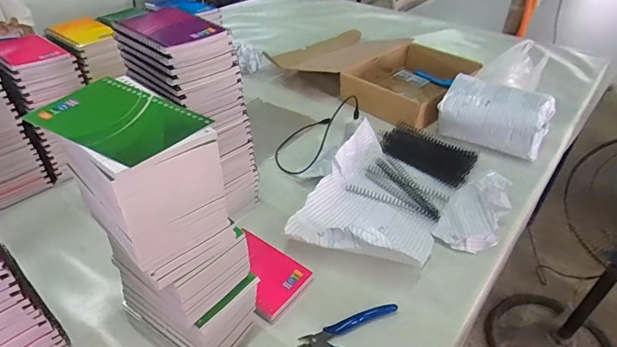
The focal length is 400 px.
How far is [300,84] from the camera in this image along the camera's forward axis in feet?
3.086

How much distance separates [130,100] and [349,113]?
1.636 ft

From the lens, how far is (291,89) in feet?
3.127

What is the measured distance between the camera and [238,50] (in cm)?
96.9

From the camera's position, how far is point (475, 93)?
0.727 metres

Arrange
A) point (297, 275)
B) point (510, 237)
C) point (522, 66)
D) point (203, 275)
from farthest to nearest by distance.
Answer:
point (522, 66) → point (510, 237) → point (297, 275) → point (203, 275)

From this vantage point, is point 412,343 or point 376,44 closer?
point 412,343

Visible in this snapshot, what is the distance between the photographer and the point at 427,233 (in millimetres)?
579

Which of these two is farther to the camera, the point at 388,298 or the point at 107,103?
the point at 388,298

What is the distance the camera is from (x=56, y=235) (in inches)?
23.42

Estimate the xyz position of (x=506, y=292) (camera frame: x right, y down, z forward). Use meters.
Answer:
(0.709, 0.427, 1.432)

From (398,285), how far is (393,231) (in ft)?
0.324

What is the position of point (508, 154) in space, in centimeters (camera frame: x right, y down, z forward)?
(36.0, -3.5, 72.0)

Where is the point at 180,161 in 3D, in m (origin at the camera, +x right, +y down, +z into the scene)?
(-0.093, -0.008, 0.292)

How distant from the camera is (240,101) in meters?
0.514

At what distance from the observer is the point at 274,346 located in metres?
0.463

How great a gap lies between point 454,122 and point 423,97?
0.521 ft

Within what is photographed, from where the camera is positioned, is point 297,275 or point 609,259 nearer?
point 297,275

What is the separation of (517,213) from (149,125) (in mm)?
542

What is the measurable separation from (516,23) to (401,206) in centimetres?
90.3

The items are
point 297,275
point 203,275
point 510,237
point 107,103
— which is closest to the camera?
point 107,103

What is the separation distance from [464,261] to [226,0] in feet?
7.486

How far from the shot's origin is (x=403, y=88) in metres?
0.930
